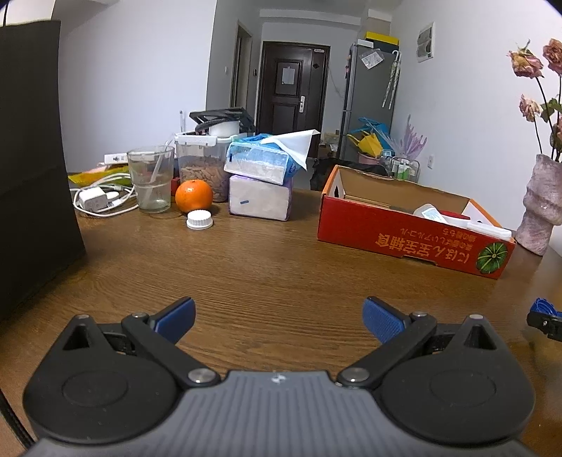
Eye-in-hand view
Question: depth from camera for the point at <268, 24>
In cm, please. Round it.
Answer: 355 cm or so.

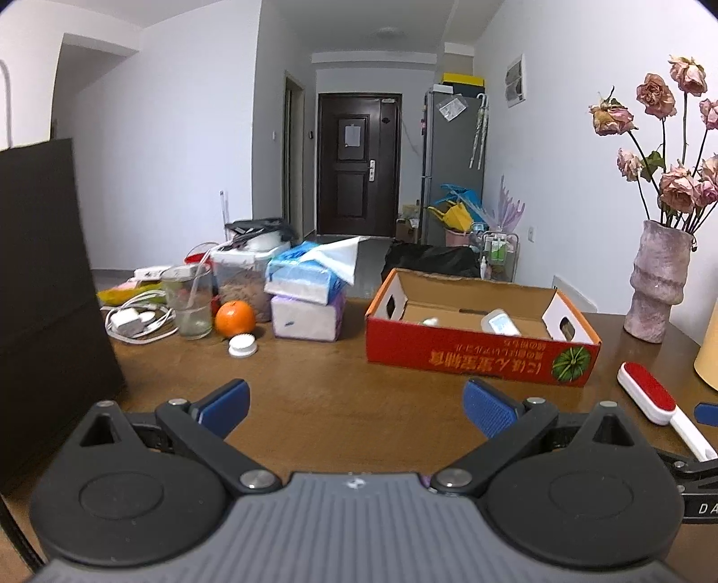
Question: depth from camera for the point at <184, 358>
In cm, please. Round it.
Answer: 45 cm or so.

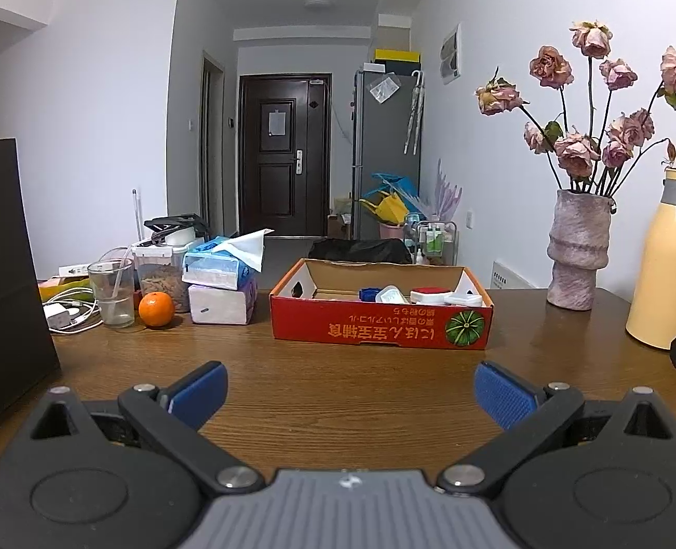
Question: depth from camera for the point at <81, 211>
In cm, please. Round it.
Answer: 265 cm or so.

